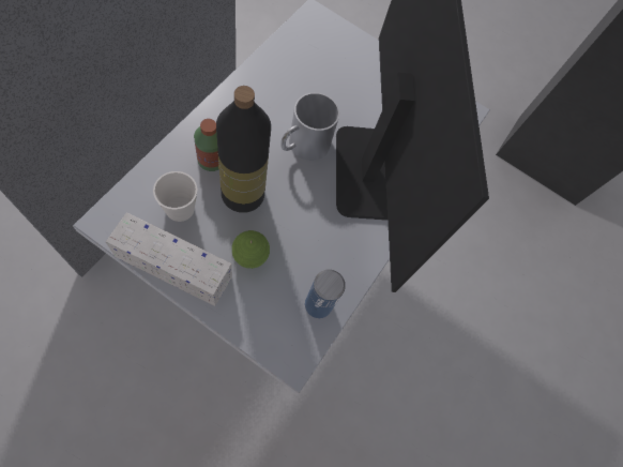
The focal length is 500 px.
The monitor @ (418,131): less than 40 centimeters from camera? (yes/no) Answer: No
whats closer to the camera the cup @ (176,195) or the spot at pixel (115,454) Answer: cup @ (176,195)
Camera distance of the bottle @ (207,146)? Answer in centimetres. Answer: 94.5
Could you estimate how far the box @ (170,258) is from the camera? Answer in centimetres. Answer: 86.3
